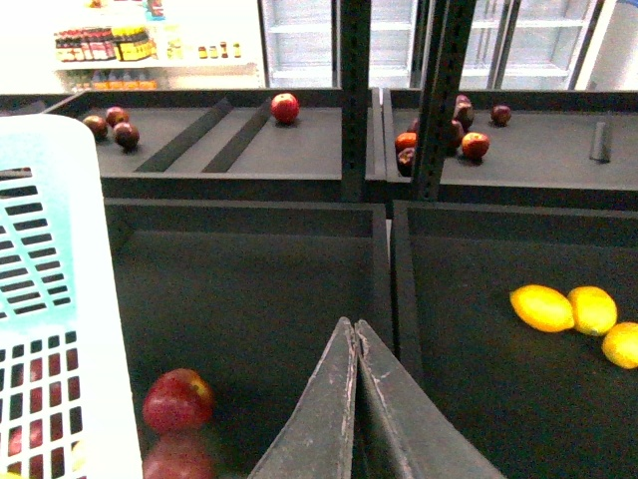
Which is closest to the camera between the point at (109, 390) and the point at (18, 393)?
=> point at (109, 390)
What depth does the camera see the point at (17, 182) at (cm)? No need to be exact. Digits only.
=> 27
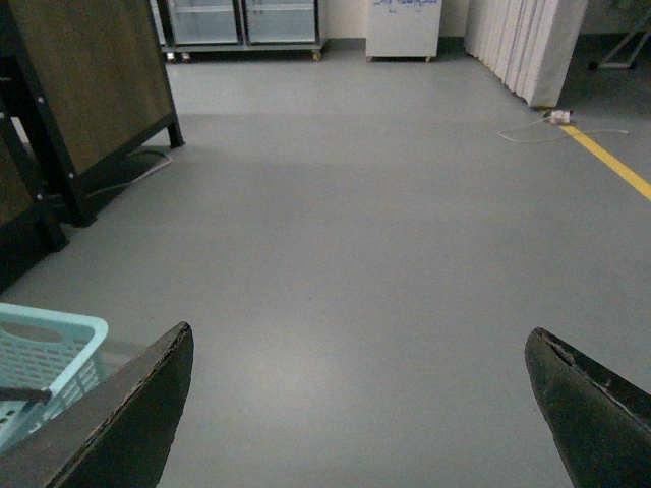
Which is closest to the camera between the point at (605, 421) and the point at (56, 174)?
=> point at (605, 421)
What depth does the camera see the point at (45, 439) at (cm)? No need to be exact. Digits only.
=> 6
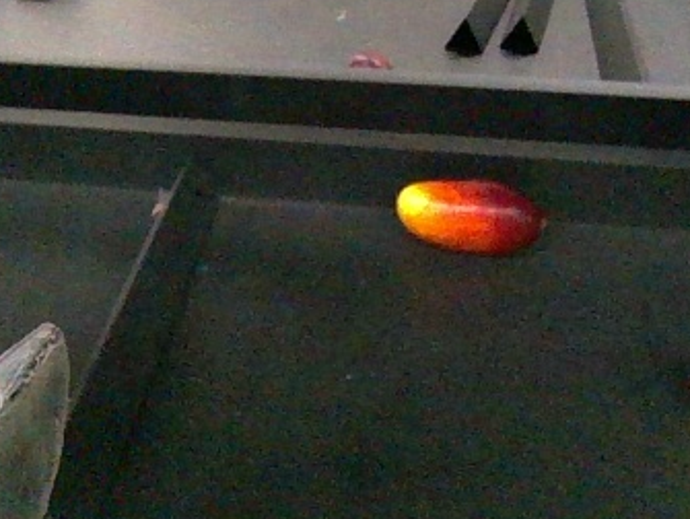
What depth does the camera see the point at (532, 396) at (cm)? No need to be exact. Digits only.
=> 61
